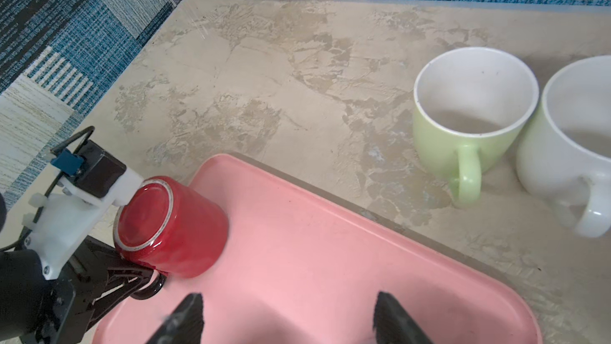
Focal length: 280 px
Which direction, right or left, would the upended red mug travel in this view if relocated to the gripper's other side?
right
Splitting the photo into two halves along a vertical line through the gripper, is the upended red mug missing from the left or right part?
right
